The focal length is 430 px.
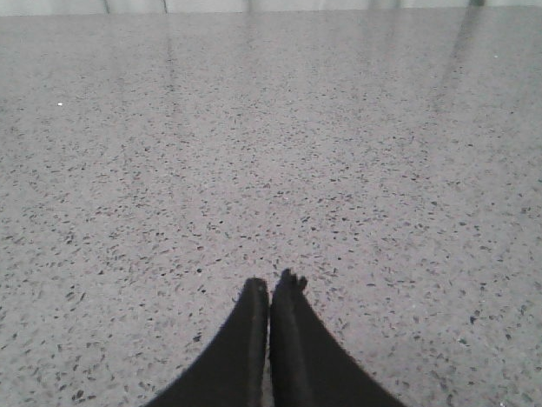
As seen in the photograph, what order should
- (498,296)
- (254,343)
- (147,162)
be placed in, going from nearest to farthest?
(254,343), (498,296), (147,162)

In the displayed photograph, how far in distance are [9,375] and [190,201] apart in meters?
0.106

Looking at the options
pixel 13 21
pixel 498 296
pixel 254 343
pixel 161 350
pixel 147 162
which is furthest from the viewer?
pixel 13 21

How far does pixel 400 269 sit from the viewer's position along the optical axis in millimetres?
186

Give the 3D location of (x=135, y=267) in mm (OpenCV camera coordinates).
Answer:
(-58, 27, 185)

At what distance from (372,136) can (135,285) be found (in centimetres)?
17.7

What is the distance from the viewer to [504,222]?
21.1 cm

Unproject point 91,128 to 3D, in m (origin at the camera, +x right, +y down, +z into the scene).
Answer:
(-0.121, -0.051, 0.288)

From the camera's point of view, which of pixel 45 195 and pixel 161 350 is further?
pixel 45 195

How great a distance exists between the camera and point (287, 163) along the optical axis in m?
0.253

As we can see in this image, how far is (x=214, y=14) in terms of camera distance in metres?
0.529

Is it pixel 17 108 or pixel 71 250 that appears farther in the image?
pixel 17 108

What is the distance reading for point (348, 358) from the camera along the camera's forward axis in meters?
0.078

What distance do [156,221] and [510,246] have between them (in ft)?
0.542

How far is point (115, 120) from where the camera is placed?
29.7 cm

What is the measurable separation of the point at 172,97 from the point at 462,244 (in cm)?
23.3

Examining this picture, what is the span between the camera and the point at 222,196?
0.226 meters

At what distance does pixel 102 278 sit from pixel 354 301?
10.4 centimetres

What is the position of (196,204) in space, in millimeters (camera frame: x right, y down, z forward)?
(-38, 1, 221)

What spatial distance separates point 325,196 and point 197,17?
0.382m

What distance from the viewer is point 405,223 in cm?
21.0

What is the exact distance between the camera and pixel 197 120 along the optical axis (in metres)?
0.298
